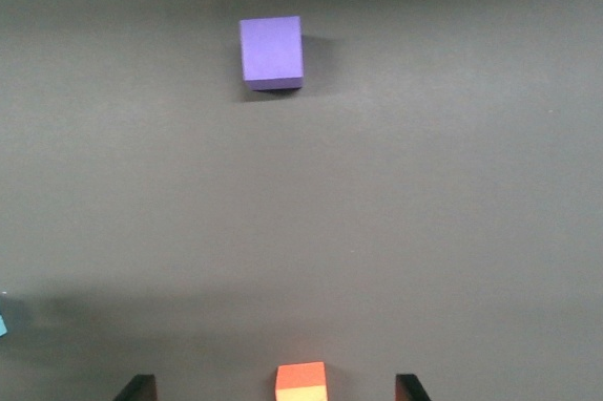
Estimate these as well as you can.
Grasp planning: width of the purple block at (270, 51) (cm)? Approximately 6.3 cm.
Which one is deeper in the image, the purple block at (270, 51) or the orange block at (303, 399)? The orange block.
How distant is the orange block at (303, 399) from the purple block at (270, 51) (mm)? Approximately 399 mm.
